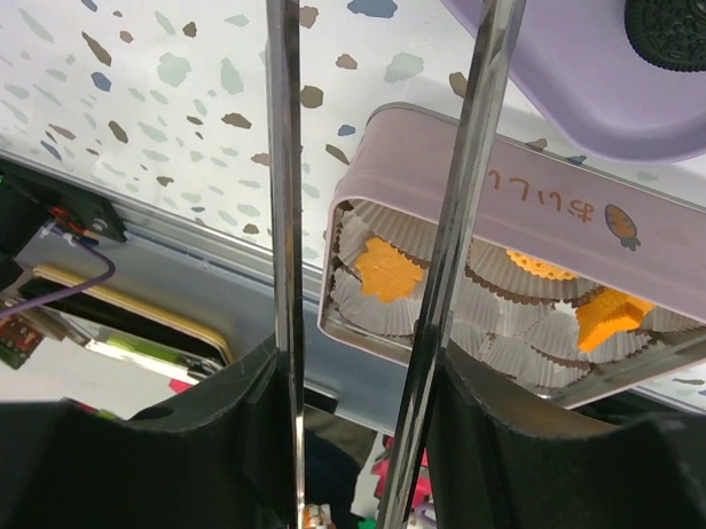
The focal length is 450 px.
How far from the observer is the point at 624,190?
0.197 meters

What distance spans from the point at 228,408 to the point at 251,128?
21.7 cm

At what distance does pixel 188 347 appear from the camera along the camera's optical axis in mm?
648

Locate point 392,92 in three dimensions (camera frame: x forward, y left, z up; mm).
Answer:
(204, -18, 78)

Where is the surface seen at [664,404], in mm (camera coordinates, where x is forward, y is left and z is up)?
(369, -263, -119)

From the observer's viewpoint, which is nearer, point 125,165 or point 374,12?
point 374,12

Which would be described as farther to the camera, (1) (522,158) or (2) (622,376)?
(2) (622,376)

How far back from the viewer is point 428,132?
0.660 ft

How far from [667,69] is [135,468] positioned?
18.8cm

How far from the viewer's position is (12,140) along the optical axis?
0.382 m

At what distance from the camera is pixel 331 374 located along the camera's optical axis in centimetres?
63.6

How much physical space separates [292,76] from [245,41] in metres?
0.148

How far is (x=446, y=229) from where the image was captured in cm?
8.9

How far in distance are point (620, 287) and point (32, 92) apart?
371 mm

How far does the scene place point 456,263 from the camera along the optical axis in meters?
0.089

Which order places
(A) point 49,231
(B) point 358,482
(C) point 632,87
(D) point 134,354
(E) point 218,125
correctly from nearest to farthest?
(C) point 632,87
(E) point 218,125
(A) point 49,231
(D) point 134,354
(B) point 358,482

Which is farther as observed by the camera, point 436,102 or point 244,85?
point 244,85

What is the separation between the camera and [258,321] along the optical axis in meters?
0.544

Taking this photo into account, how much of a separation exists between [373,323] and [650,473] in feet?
1.030

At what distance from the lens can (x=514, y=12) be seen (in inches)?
3.08

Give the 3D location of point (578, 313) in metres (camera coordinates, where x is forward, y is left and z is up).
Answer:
(0.230, -0.117, -0.025)

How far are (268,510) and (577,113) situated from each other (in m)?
0.172

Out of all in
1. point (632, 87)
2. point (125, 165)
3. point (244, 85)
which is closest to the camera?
point (632, 87)
